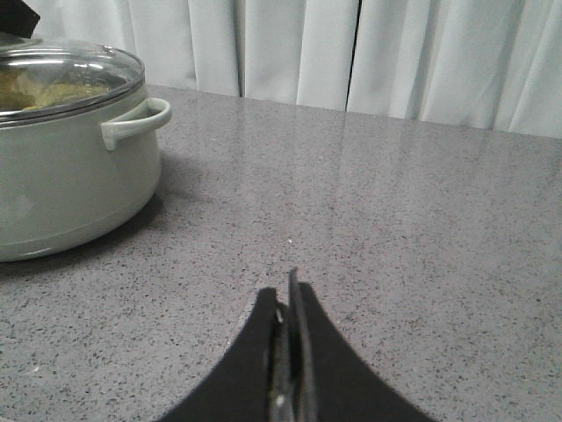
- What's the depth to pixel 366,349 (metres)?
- 0.322 metres
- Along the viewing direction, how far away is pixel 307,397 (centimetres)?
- 7.0 centimetres
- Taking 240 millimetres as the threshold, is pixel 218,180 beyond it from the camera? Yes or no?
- yes
